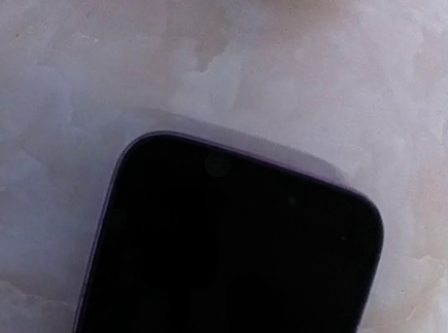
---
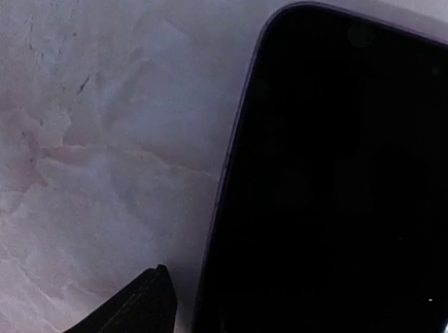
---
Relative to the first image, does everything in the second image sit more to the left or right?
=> right
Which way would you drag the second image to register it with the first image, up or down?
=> down
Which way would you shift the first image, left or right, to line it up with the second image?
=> right
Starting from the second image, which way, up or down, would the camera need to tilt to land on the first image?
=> up
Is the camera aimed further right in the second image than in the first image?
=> no
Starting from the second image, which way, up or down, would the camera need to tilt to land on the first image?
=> up
